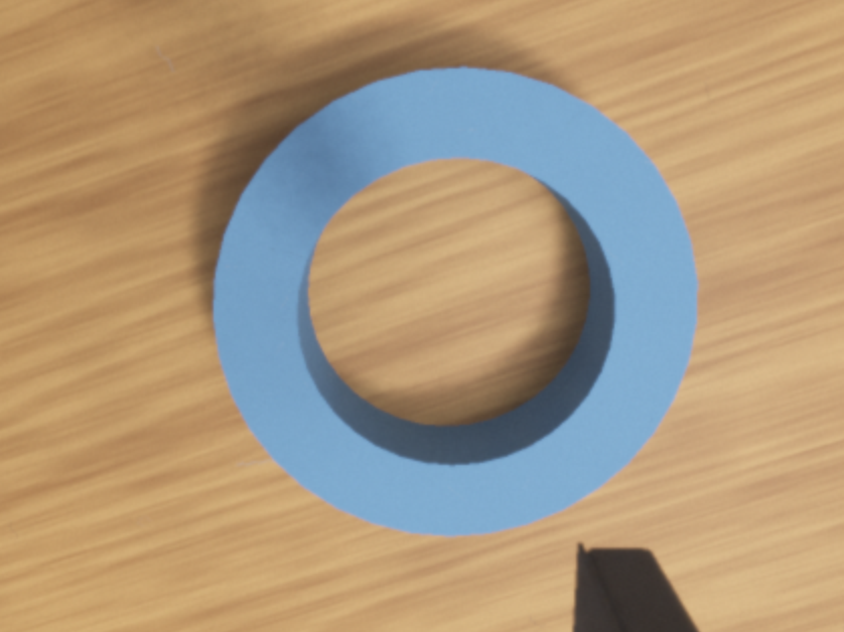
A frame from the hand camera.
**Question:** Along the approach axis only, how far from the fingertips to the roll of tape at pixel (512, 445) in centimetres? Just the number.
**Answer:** 9.3

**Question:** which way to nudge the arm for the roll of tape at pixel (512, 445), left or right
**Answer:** right

